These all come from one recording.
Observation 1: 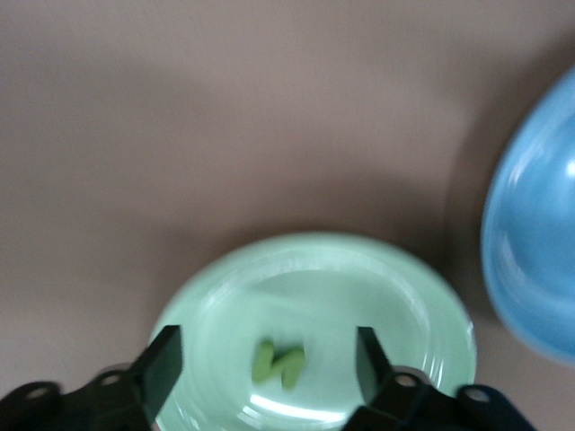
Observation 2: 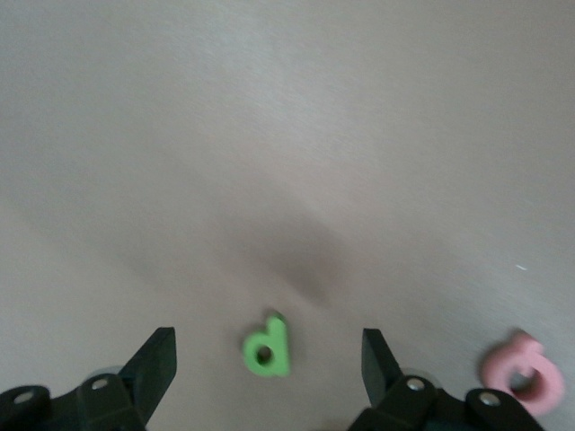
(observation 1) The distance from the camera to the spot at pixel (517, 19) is 17.2 cm.
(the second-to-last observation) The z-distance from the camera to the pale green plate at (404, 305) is 21.1 cm.
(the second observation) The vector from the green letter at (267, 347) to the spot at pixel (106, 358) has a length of 10.2 cm.
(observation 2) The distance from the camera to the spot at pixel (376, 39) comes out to 17.7 cm.
